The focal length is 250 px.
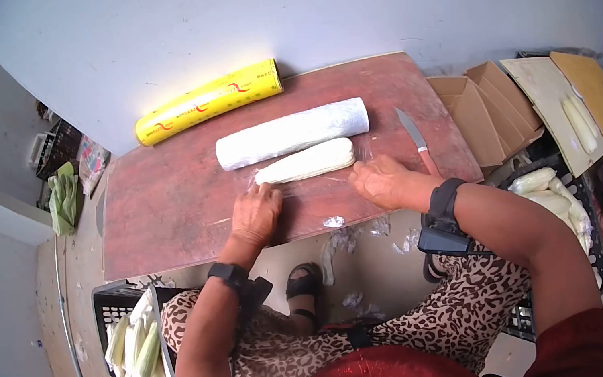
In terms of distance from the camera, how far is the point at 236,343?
31.0 cm

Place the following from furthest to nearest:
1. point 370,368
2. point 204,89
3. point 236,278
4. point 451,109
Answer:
point 451,109, point 204,89, point 236,278, point 370,368

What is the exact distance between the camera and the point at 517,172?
415 mm

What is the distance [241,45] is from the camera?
47.8 centimetres

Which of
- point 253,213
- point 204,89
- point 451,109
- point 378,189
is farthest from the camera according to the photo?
point 451,109

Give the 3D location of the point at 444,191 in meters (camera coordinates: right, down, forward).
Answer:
(0.174, 0.002, 0.265)

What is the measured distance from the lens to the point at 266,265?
0.728m

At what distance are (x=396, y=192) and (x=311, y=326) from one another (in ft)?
1.402

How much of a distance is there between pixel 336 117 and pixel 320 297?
493mm

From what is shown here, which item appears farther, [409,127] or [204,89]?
[204,89]

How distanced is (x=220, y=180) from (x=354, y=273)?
434mm

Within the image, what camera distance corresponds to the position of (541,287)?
0.133 m

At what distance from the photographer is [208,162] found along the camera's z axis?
0.546 metres

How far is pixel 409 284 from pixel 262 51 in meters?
0.712

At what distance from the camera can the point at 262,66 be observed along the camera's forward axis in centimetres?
50.0

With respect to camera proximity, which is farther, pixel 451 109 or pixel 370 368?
pixel 451 109

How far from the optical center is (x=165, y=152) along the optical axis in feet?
1.959

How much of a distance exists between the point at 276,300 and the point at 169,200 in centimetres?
40.4

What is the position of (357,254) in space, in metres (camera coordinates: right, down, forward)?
(0.157, 0.187, 0.673)

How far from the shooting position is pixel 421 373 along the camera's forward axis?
0.631 ft

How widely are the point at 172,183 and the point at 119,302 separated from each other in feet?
1.738

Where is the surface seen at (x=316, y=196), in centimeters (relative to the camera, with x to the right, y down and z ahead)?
(2.7, 1.5, 45.8)

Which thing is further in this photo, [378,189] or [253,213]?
[253,213]
